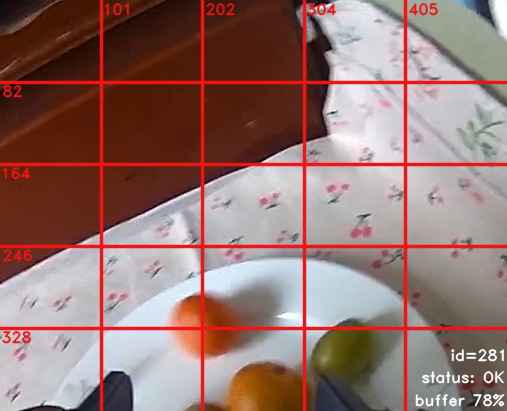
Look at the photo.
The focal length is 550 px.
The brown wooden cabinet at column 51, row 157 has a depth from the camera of 0.338 m.
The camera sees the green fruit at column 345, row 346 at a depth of 0.223 m.
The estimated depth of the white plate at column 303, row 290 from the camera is 0.274 m.
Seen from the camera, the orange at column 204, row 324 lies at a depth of 0.263 m.
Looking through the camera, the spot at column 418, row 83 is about 0.247 m away.
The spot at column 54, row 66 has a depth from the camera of 0.305 m.
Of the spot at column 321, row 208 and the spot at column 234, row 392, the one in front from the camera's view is the spot at column 234, row 392.
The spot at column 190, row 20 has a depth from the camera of 0.315 m.
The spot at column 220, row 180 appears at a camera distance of 0.378 m.
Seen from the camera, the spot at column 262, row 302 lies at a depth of 0.282 m.
